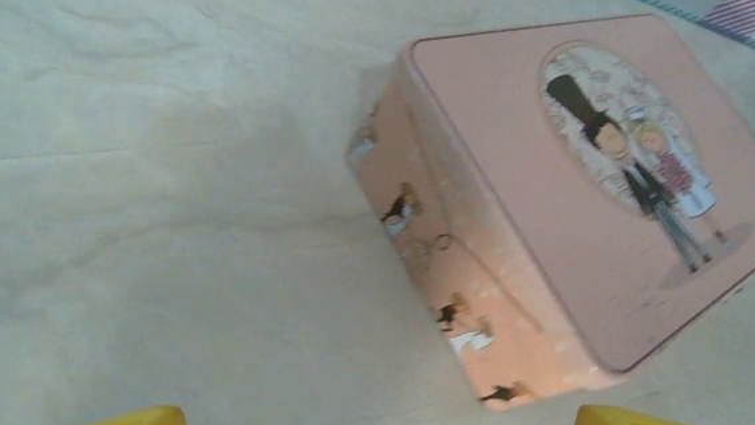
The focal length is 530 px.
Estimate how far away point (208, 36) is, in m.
0.312
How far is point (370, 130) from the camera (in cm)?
28.3
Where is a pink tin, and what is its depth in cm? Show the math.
Location: (569, 191)
Edge pixels: (445, 38), (669, 336)
Span in pixels = √((669 - 445)² + (336 - 38)²) = 373 px
Physical span ≈ 17.3 cm
Distance = focal length × physical span / span in pixels = 530 × 17.3 / 373 = 24.6 cm
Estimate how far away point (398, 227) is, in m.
0.288
